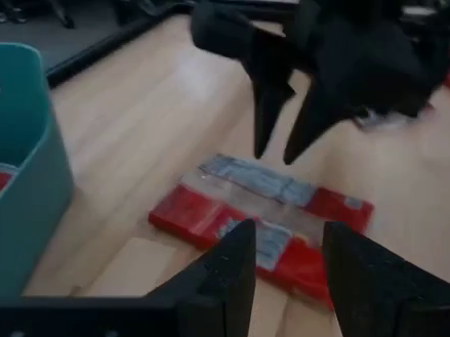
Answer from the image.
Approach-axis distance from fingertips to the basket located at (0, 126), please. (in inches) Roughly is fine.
8 in.

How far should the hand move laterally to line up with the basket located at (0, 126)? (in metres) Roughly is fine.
Left by 0.24 m.

